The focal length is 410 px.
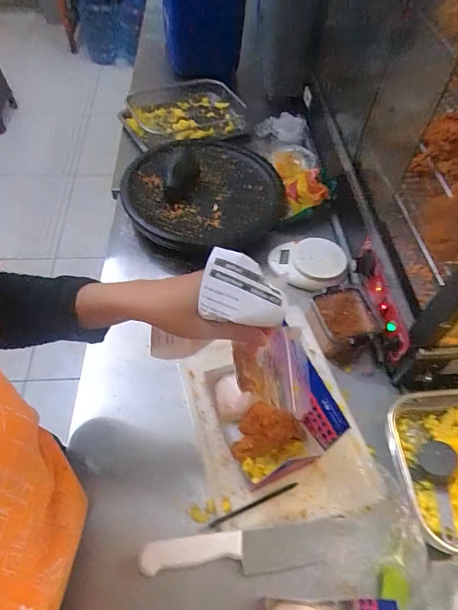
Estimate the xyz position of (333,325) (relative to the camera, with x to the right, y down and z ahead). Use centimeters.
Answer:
(17.8, 3.5, 69.3)

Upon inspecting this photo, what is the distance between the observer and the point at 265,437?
57.3 cm

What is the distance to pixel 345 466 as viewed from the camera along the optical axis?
593 millimetres

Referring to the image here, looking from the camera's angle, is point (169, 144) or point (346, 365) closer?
point (346, 365)

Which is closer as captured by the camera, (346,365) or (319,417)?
(319,417)

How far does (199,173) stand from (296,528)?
0.748 m

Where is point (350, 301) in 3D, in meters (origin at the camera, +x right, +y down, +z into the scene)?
(0.215, -0.006, 0.716)

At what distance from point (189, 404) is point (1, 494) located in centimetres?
38.8

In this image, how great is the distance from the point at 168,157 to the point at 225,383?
60.2 centimetres

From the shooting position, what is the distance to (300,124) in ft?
3.460

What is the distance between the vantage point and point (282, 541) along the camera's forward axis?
541 millimetres

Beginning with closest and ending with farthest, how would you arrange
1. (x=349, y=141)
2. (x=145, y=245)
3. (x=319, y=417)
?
1. (x=319, y=417)
2. (x=145, y=245)
3. (x=349, y=141)

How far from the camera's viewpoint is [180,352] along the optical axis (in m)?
0.408

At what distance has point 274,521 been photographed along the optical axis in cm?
55.0

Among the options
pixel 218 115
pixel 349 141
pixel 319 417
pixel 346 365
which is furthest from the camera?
pixel 218 115

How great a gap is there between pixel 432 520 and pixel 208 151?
0.841 metres

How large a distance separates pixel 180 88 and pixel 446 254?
93.6 cm

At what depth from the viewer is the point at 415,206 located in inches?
29.58

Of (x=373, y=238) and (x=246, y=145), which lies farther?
(x=246, y=145)

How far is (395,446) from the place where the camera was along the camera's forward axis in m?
0.589

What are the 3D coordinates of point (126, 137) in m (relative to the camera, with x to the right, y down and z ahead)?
(-0.261, -0.428, 1.034)

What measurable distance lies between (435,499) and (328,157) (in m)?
0.795

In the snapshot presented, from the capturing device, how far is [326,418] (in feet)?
1.636
